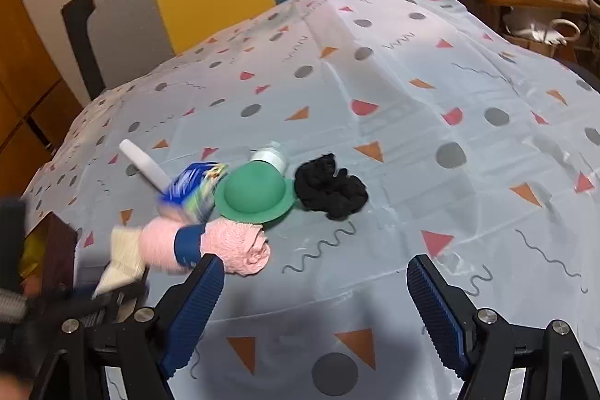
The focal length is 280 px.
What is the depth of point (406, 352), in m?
0.155
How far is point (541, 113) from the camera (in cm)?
25.3
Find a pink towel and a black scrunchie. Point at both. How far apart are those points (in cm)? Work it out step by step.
Pink towel: at (241, 245), depth ≈ 21.6 cm
Black scrunchie: at (340, 194), depth ≈ 24.3 cm
Offset across the image ≈ 9.0 cm
Depth offset = 24.3 - 21.6 = 2.7 cm
Straight-line distance = √(offset across the image² + depth offset²) = √(9.0² + 2.7²) = 9.4 cm
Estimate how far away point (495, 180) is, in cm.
21.8
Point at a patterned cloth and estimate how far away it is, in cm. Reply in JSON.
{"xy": [494, 165], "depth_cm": 22.9}
